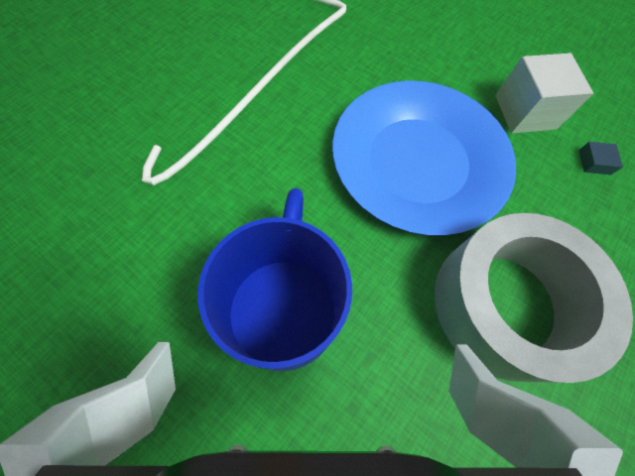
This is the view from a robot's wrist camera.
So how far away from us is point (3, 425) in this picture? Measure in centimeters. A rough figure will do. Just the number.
23
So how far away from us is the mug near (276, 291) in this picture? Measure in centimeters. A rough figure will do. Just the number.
27
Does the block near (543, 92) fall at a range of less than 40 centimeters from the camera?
Yes
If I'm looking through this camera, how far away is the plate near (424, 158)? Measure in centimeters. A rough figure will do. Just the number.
32
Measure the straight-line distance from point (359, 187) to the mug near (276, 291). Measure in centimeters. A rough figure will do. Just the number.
11
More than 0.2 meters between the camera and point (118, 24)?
Yes
